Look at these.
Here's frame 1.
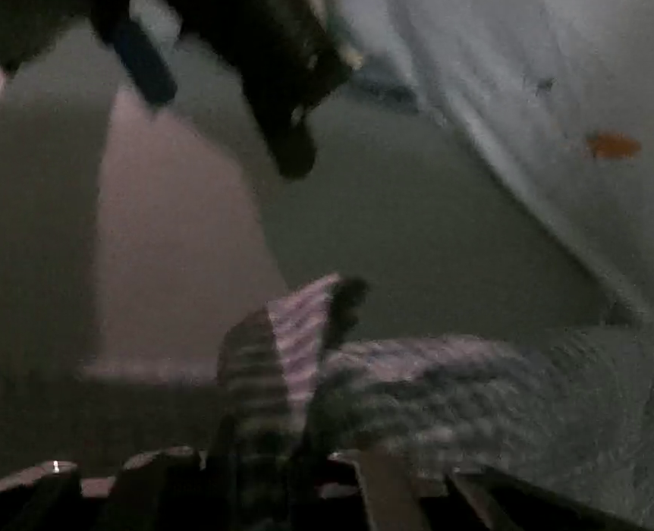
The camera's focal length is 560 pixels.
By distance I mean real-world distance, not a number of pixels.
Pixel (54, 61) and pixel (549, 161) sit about 0.555 metres from each other.
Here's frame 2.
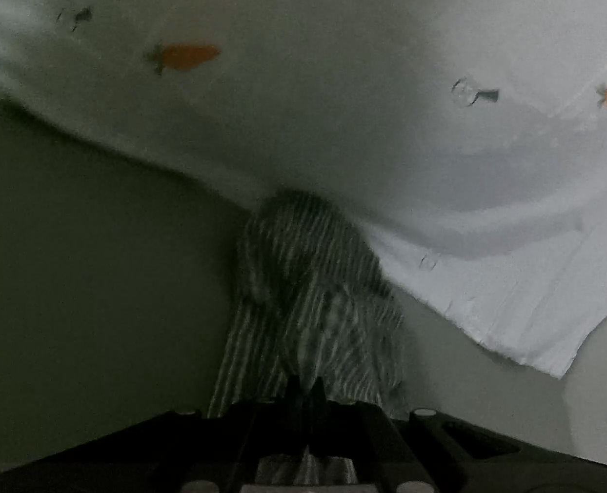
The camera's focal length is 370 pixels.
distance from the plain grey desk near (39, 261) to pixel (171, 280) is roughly 0.135 metres
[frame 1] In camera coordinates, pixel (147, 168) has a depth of 0.399 metres.
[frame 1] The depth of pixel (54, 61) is 0.467 metres.
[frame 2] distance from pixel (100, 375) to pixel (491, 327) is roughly 0.594 metres
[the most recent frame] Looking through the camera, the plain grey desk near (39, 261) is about 0.268 metres away.
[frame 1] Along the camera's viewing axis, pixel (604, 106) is 0.571 metres out.
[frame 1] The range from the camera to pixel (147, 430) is 0.237 metres.
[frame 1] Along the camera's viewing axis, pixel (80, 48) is 0.509 metres out.
